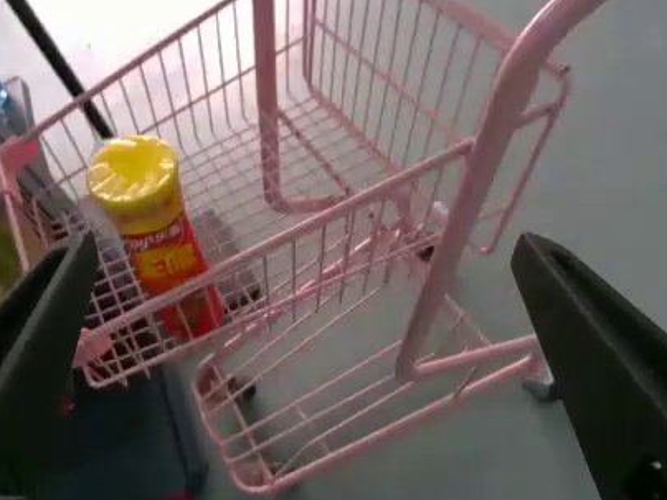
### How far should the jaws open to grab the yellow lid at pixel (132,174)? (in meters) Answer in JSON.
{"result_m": 0.068}

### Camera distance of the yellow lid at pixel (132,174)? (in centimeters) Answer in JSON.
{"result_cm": 40.0}

